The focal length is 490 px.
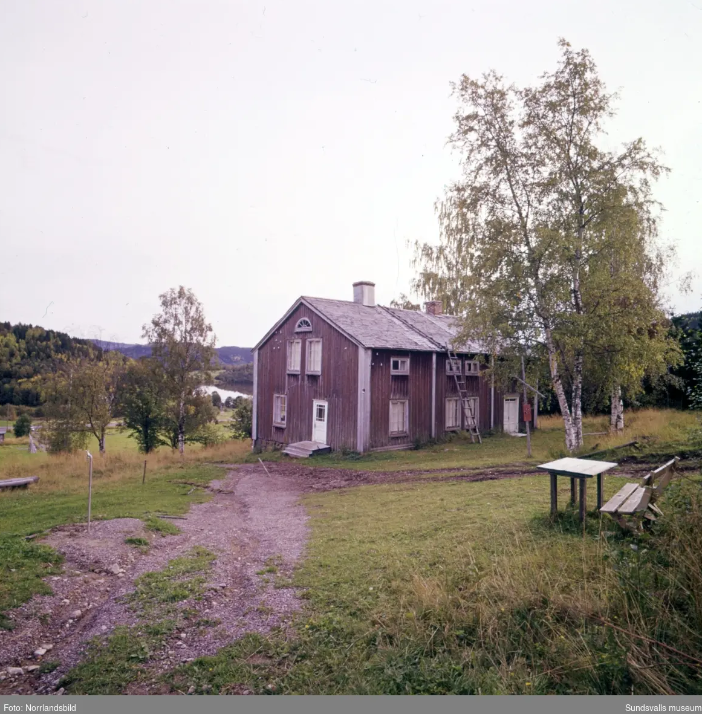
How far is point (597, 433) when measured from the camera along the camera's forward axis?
22.2 meters

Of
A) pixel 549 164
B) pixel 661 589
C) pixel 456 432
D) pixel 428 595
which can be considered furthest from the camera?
pixel 456 432

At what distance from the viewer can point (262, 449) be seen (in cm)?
2771

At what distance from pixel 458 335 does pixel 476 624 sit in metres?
16.6

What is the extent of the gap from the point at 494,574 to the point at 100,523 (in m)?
8.21

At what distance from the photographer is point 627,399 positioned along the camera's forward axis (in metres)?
27.5

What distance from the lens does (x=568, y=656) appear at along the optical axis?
416 centimetres

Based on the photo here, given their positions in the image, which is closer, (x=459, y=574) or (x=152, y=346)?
(x=459, y=574)

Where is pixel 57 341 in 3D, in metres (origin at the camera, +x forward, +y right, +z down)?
(40.68, -24.17, -1.29)

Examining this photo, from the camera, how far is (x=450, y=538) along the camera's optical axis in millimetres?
7734

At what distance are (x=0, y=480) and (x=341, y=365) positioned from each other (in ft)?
46.4

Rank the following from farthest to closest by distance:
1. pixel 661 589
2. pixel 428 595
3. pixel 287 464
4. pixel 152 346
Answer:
pixel 152 346 → pixel 287 464 → pixel 428 595 → pixel 661 589

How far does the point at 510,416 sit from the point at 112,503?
23.4 metres

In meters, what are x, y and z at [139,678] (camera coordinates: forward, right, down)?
(4.66, -1.99, 3.04)

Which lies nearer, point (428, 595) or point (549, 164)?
point (428, 595)

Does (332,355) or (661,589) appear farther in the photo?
(332,355)

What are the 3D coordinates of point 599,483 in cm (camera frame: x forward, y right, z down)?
(739, 373, 191)

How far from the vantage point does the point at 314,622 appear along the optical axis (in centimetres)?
559

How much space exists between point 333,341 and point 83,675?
774 inches

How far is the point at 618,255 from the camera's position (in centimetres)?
1686

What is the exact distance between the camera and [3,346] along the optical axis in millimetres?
37596

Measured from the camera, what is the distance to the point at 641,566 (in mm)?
4920

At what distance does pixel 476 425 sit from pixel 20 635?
23837 millimetres
